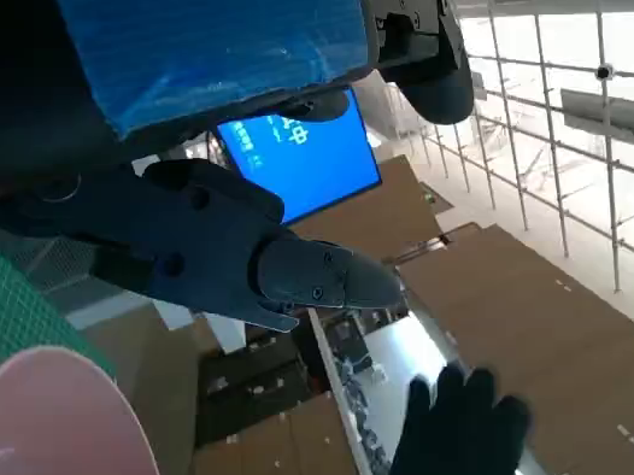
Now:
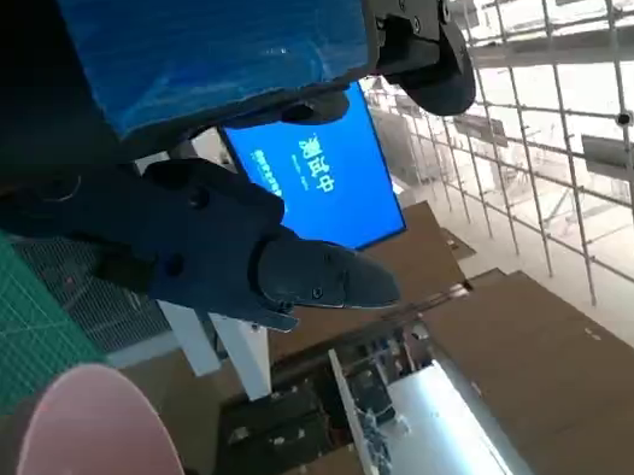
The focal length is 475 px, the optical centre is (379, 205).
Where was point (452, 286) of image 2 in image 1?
[429, 239]
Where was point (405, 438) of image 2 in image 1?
[382, 385]
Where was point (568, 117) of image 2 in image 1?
[548, 70]
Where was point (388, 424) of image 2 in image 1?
[365, 373]
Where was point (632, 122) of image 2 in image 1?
[611, 76]
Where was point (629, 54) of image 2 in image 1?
[612, 6]
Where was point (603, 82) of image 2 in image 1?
[584, 34]
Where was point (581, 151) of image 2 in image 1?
[560, 105]
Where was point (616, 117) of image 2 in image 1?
[596, 71]
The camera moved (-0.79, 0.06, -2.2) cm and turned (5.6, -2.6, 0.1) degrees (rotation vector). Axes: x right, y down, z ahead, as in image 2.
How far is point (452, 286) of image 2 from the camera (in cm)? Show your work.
In image 1: (429, 239)
Lens distortion: small
Corrected for the turn = (429, 239) rotated by (-5.6, 2.6, -0.1) degrees = (452, 286)
Disparity in x = 452 - 452 = 0 px, too small to triangulate
Depth by eye: about 359.0 cm
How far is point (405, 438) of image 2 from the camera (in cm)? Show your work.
In image 1: (382, 385)
Lens distortion: small
Corrected for the turn = (382, 385) rotated by (-5.6, 2.6, -0.1) degrees = (405, 441)
Disparity in y = 441 - 438 = 3 px, too small to triangulate
Depth by eye: about 273.4 cm
